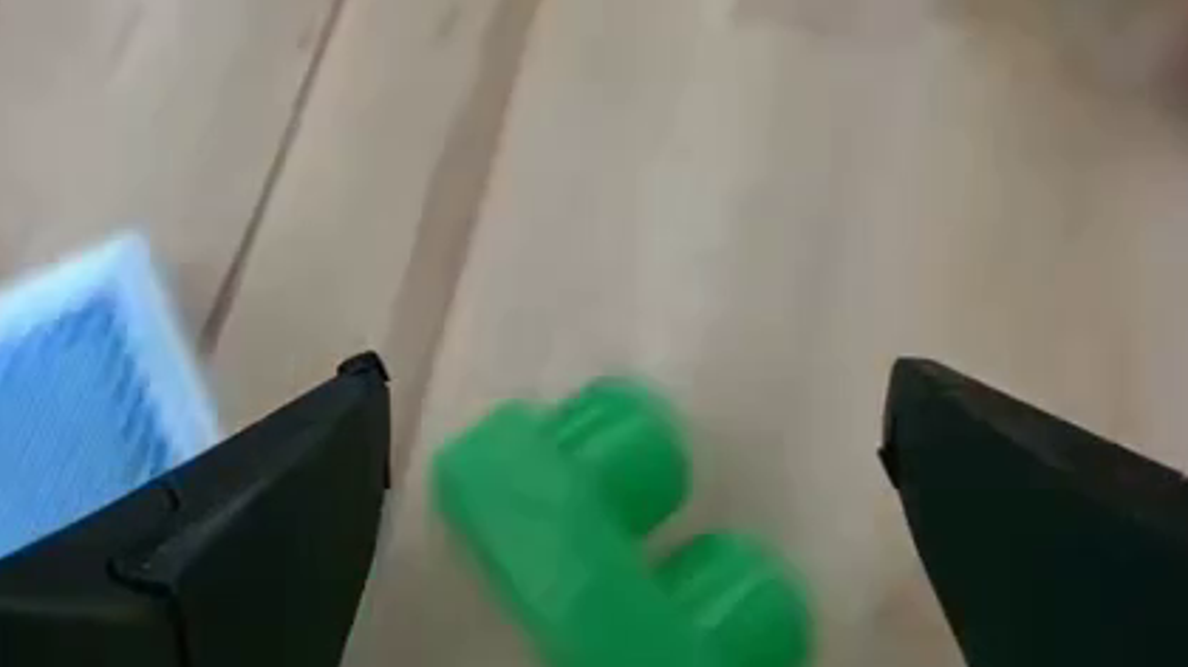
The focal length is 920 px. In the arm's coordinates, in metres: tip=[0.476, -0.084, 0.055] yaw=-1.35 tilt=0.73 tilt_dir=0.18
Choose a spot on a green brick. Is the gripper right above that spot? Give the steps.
Green brick: at (615, 552)
Going straight down, the gripper lands at: (621, 451)
Gap right in the picture ≈ -0.002 m
Gap up in the picture ≈ -0.015 m
Picture right, in the arm's axes = (cos(yaw), sin(yaw)) = (cos(-1.35), sin(-1.35)) = (0.219, -0.976)
Picture up, in the arm's axes = (-sin(yaw), cos(yaw)) = (0.976, 0.219)
Move = gap right · picture right + gap up · picture up = -0.002 · (0.219, -0.976) + (-0.015) · (0.976, 0.219) = (-0.015, -0.001) m
New position = tip + move = (0.476, -0.084) + (-0.015, -0.001) = (0.461, -0.085) m
Length of the move = √((-0.015)² + (-0.001)²) = 0.015 m
Lined up (within 0.02 m)? 0.015 < 0.02, so yes
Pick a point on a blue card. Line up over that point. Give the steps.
Blue card: at (9, 414)
Going straight down, the gripper lands at: (621, 451)
Gap right in the picture ≈ -0.106 m
Gap up in the picture ≈ 0.008 m
Picture right, in the arm's axes = (cos(yaw), sin(yaw)) = (cos(-1.35), sin(-1.35)) = (0.219, -0.976)
Picture up, in the arm's axes = (-sin(yaw), cos(yaw)) = (0.976, 0.219)
Move = gap right · picture right + gap up · picture up = -0.106 · (0.219, -0.976) + 0.008 · (0.976, 0.219) = (-0.015, 0.105) m
New position = tip + move = (0.476, -0.084) + (-0.015, 0.105) = (0.461, 0.021) m
Length of the move = √((-0.015)² + 0.105²) = 0.106 m
Lined up before the move (within 0.02 m)? 0.106 ≥ 0.02, so no
